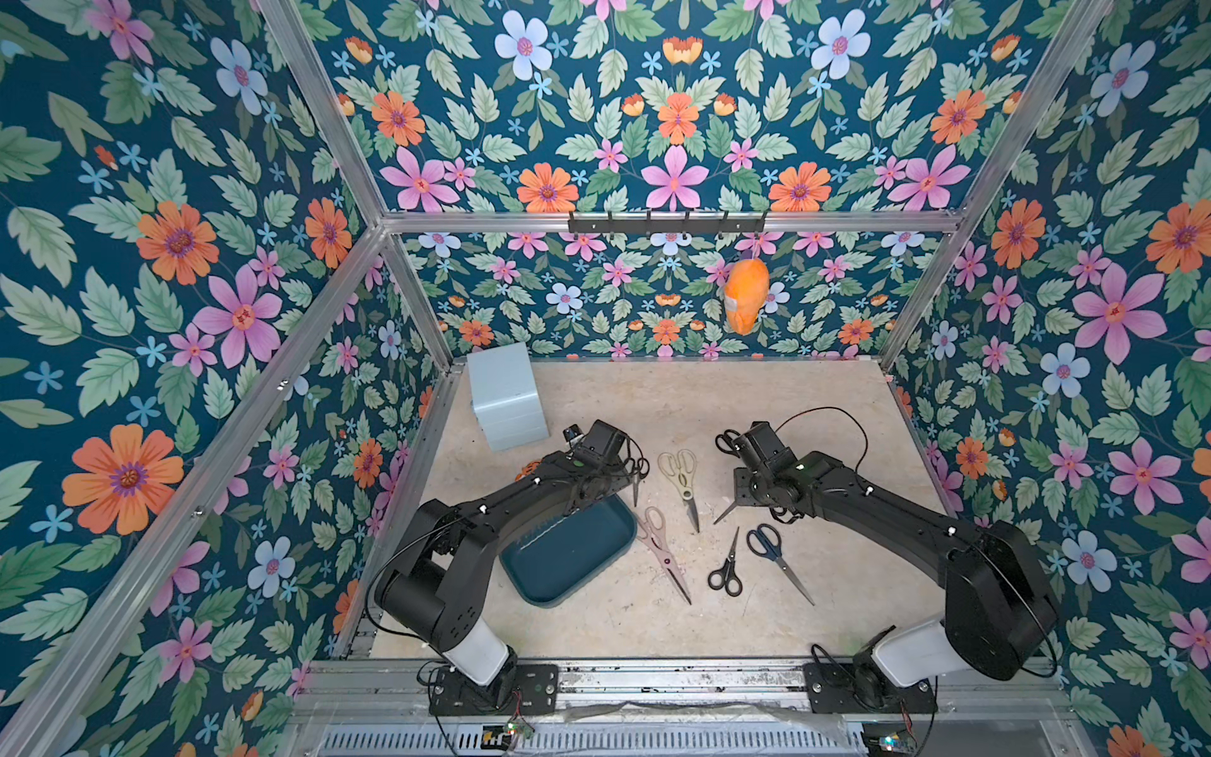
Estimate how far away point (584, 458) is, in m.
0.725
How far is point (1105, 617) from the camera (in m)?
0.686
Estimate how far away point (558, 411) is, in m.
1.123
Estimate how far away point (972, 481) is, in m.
0.961
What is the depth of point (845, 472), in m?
0.603
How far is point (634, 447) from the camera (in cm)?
105.3
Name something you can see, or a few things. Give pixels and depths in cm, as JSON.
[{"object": "blue handled scissors", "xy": [764, 540], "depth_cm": 90.8}]
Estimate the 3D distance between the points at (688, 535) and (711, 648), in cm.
20.5
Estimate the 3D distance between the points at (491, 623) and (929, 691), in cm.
74.2
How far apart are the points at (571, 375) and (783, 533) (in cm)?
64.3
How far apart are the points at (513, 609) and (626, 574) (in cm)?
21.4
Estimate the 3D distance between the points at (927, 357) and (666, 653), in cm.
89.2
